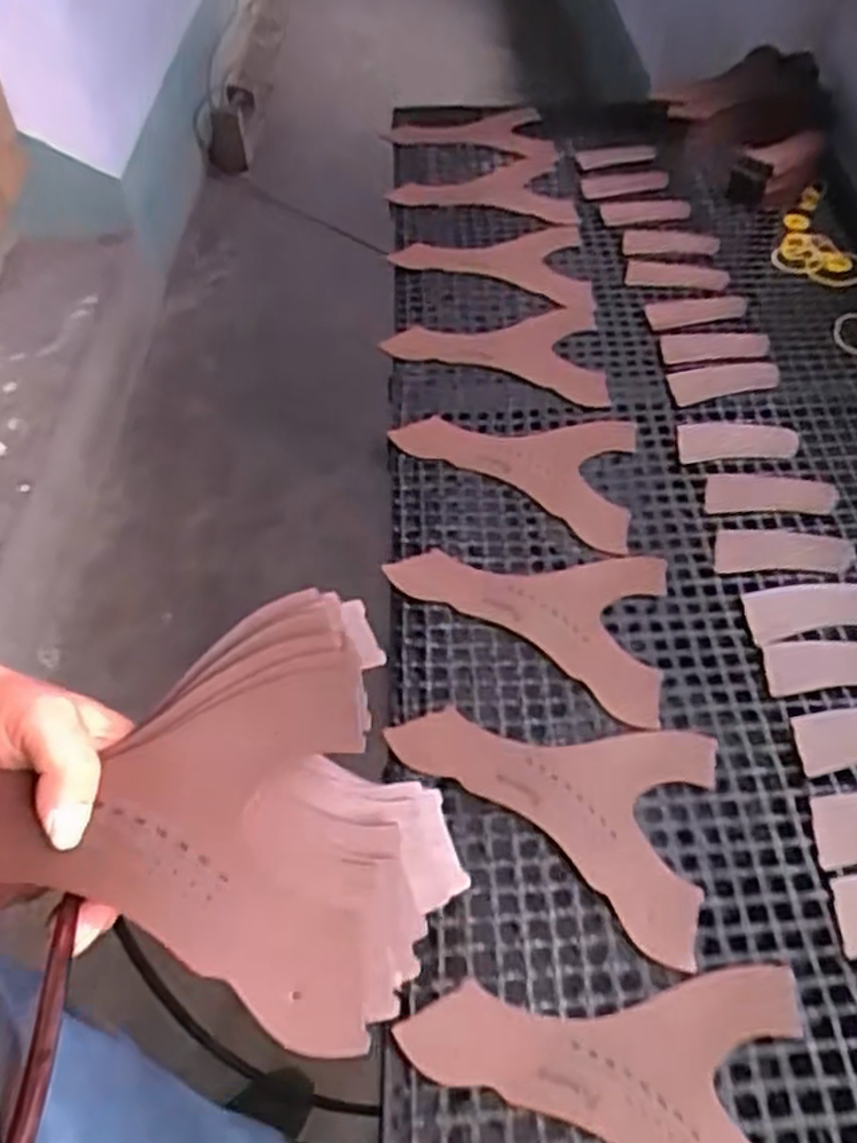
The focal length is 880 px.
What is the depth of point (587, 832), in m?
0.585
